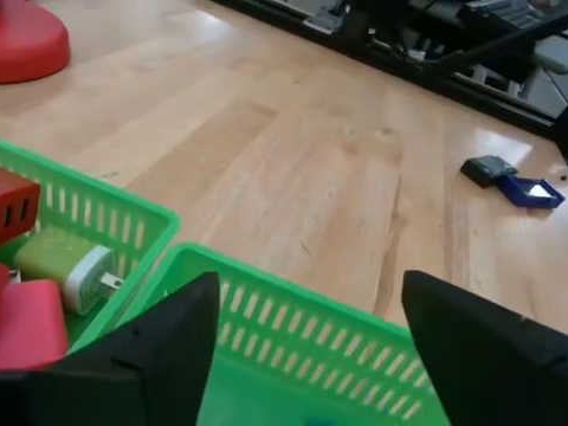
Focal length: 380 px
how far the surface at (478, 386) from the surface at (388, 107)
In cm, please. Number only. 48.2
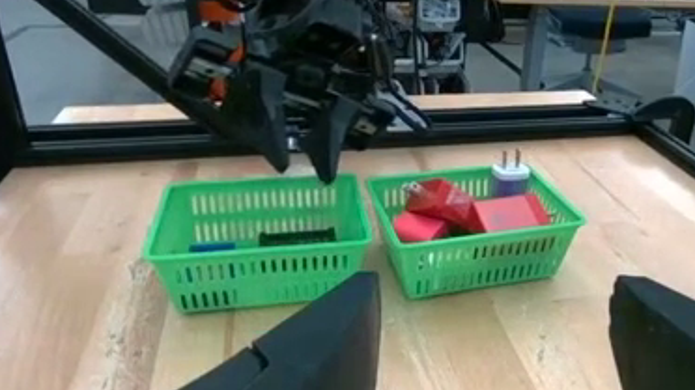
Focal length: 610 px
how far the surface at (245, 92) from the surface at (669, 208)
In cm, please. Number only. 42.2
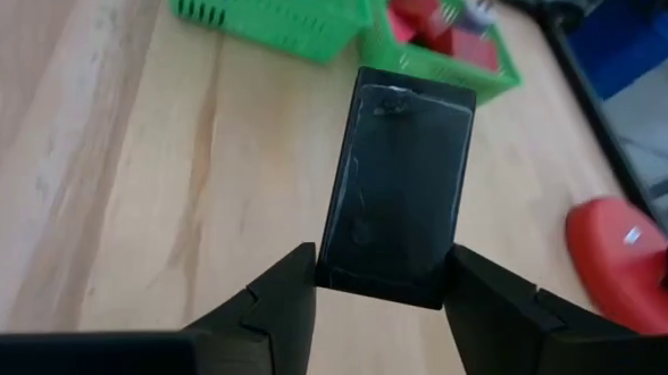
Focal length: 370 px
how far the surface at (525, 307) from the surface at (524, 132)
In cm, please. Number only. 40.3
